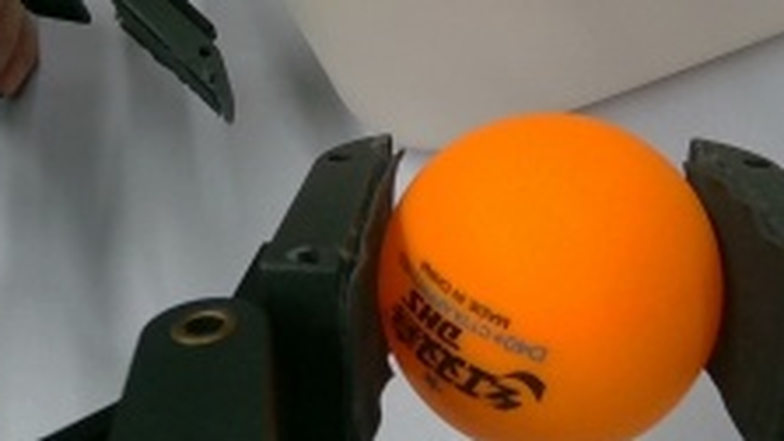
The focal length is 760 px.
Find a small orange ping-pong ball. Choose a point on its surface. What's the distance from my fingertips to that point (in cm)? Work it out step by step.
Where the fingertips would meet: at (524, 184), depth ≈ 11.2 cm
Small orange ping-pong ball: at (551, 271), depth ≈ 6.6 cm
Forward = object depth - fingertip depth = 6.6 - 11.2 = -4.6 cm
Right of the fingertips ≈ -0.1 cm
Down from the fingertips ≈ 0.5 cm
Total distance = √(forward² + right² + down²) = √((-4.6)² + (-0.1)² + 0.5²) = 4.6 cm
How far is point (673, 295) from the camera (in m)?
0.068
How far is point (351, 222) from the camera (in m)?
0.070
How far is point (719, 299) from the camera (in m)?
0.075
